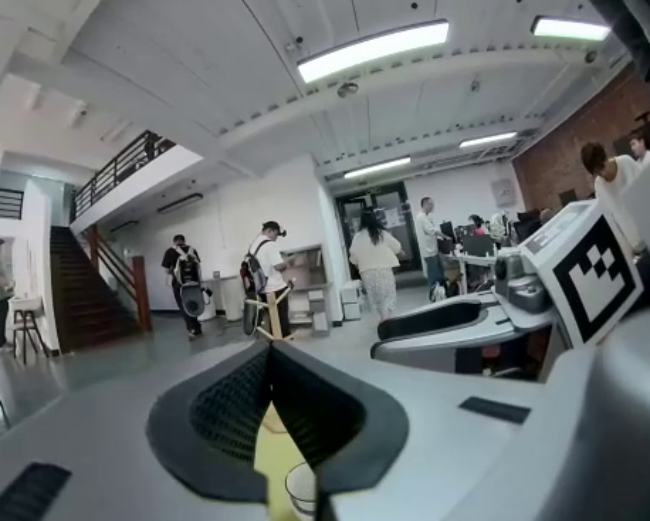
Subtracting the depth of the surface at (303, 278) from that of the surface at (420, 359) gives -3.30 m.
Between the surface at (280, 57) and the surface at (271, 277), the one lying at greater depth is the surface at (271, 277).
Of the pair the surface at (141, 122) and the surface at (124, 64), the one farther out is the surface at (141, 122).
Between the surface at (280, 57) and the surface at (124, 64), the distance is 1.37 m.
